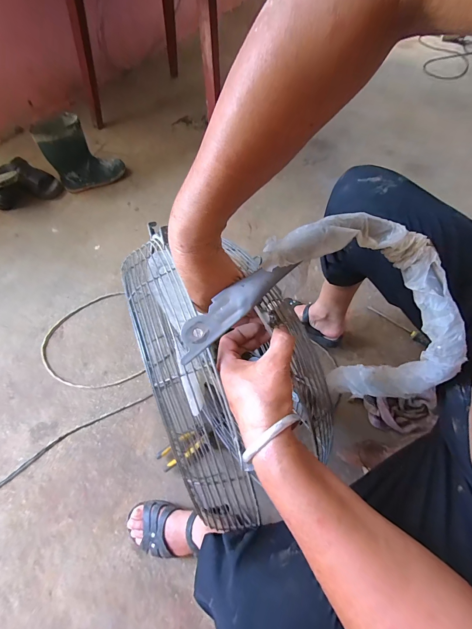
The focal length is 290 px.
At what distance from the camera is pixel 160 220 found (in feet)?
3.530

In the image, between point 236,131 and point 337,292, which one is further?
point 337,292

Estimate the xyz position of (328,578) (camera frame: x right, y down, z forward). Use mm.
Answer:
(67, 190, 210)

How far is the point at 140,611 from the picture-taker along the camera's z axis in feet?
1.891

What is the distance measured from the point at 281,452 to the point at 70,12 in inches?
58.98

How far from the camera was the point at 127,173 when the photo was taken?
117.1cm

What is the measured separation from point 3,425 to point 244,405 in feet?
2.503

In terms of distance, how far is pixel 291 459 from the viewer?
0.235 metres

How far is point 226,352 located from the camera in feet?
1.002

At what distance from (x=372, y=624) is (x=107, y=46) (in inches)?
74.26

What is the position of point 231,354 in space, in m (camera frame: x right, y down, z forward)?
(-0.004, 0.042, 0.304)

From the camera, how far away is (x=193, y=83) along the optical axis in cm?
155.0

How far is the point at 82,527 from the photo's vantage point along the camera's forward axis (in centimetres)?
63.4

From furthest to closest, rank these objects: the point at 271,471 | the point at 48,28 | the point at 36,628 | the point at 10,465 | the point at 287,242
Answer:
1. the point at 48,28
2. the point at 10,465
3. the point at 36,628
4. the point at 287,242
5. the point at 271,471

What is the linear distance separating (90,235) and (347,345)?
2.993ft

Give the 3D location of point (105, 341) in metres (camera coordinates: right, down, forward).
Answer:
(-0.373, 0.079, 0.836)

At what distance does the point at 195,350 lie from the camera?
27.1 centimetres

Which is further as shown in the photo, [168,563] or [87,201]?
[87,201]

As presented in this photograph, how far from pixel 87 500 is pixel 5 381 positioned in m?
0.382

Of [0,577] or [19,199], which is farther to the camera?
[19,199]

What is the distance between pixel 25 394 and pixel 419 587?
2.865 ft

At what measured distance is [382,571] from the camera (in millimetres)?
201

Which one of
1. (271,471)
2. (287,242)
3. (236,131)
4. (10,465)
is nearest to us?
(236,131)
